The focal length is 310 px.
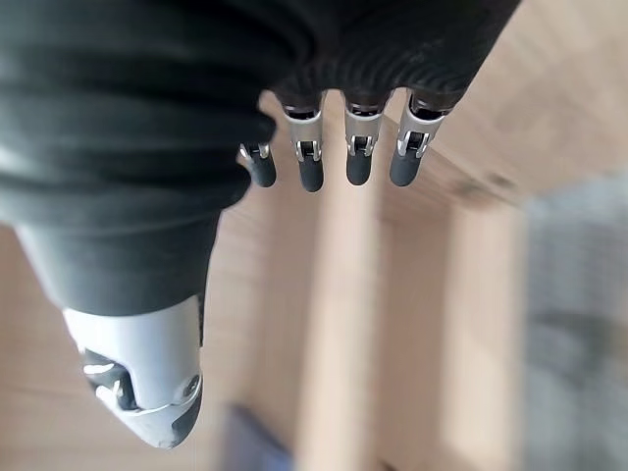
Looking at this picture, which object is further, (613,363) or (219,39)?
(613,363)

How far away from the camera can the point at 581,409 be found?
535mm

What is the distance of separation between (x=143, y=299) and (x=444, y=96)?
105mm

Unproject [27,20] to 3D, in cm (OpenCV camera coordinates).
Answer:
(-3.7, -3.1, 4.0)

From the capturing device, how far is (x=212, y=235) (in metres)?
0.082

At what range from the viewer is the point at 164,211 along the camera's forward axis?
0.185 ft

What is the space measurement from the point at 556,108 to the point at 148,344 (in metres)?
0.528

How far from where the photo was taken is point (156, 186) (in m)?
0.052

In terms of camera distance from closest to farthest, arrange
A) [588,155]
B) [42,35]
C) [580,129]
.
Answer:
[42,35]
[580,129]
[588,155]

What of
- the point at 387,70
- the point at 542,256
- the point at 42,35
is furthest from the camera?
the point at 542,256

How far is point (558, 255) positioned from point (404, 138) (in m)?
0.650

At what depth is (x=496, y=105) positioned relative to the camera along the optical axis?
401 millimetres

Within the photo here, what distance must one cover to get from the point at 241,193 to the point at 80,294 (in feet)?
0.137

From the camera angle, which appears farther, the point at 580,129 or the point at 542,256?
the point at 542,256

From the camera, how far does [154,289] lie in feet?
0.238

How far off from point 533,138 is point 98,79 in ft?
1.890

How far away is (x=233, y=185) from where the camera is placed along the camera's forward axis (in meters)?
0.068

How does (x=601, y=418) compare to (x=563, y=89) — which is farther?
(x=601, y=418)

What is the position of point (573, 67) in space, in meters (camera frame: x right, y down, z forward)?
(0.302, -0.203, 0.335)

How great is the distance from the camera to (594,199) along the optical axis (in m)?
0.575

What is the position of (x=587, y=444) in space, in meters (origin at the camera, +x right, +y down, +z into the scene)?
(0.494, 0.335, 0.517)

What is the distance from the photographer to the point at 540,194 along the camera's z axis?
24.41 inches

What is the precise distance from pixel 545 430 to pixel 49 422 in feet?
2.781
